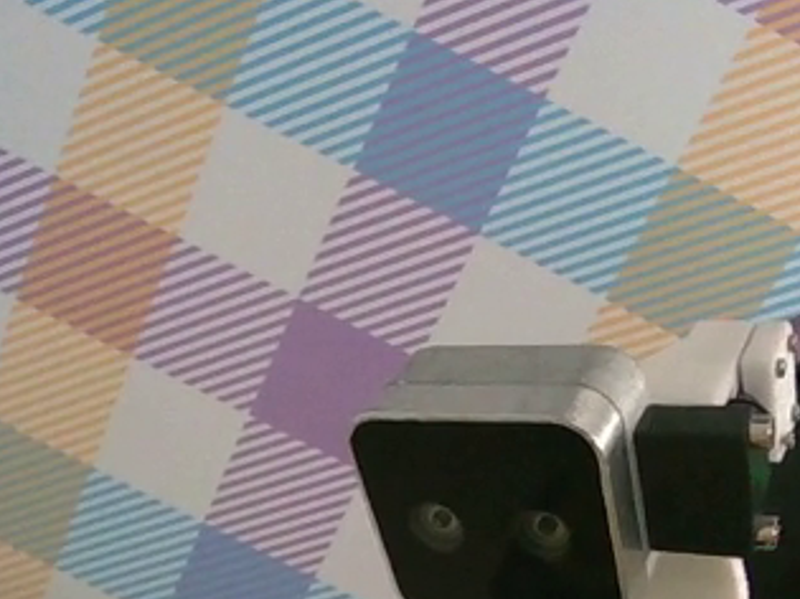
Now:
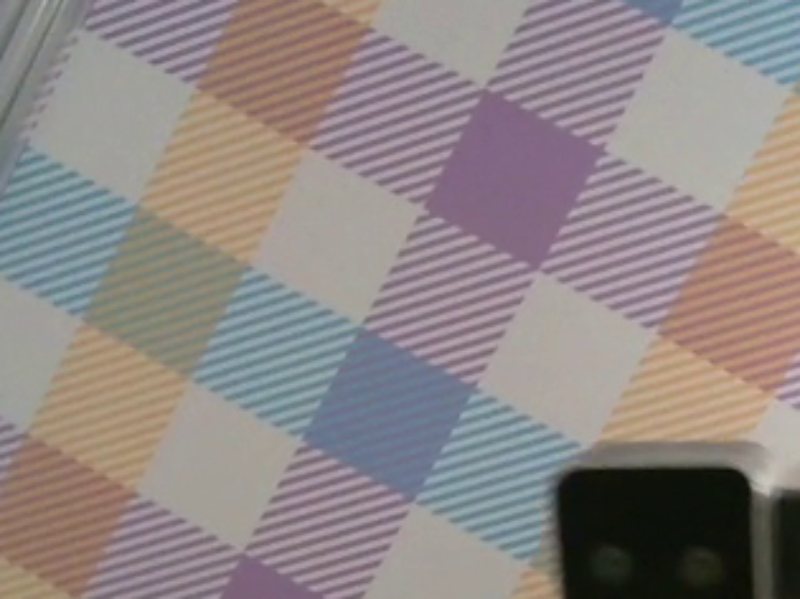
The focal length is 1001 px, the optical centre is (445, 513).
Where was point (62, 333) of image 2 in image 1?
[80, 55]
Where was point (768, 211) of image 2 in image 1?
out of view
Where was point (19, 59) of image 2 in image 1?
out of view
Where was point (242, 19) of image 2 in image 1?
out of view
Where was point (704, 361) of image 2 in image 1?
out of view
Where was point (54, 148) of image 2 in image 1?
out of view
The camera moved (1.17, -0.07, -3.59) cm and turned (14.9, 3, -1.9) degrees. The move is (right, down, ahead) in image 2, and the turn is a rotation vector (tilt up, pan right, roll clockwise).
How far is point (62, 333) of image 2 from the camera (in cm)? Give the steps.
Same point in image 1: (80, 55)
Lens distortion: small
Corrected for the turn = (80, 55) rotated by (-14.9, -3, 1.9) degrees = (62, 325)
Disparity in y = 325 - 333 = -8 px, too small to triangulate
Depth ≈ 68.8 cm
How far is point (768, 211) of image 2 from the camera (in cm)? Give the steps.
Same point in image 1: out of view, so can't triangulate
Depth ≈ 64.9 cm
